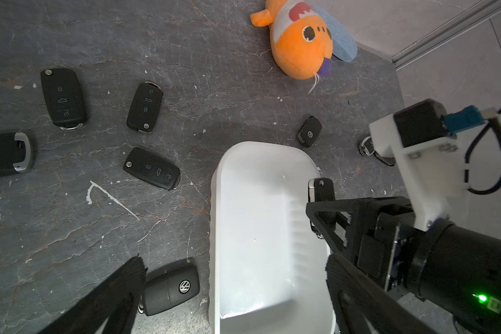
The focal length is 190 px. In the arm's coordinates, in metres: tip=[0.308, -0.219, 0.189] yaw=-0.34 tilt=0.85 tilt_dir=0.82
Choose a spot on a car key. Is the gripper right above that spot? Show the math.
Car key: pixel (62, 92)
Spot straight below the gripper: (181, 240)
Error right in the picture ≈ -0.147 m
Error up in the picture ≈ 0.155 m
Picture right, in the arm's axes = (cos(yaw), sin(yaw)) = (cos(-0.34), sin(-0.34)) = (0.943, -0.333)
Picture up, in the arm's axes = (-sin(yaw), cos(yaw)) = (0.333, 0.943)
Move = error right · picture right + error up · picture up = -0.147 · (0.943, -0.333) + 0.155 · (0.333, 0.943) = (-0.087, 0.195) m
New position = tip + move = (0.308, -0.219) + (-0.087, 0.195) = (0.221, -0.024) m
Distance to move = √((-0.087)² + 0.195²) = 0.214 m
Lined up (within 0.02 m)? 0.214 ≥ 0.02, so no
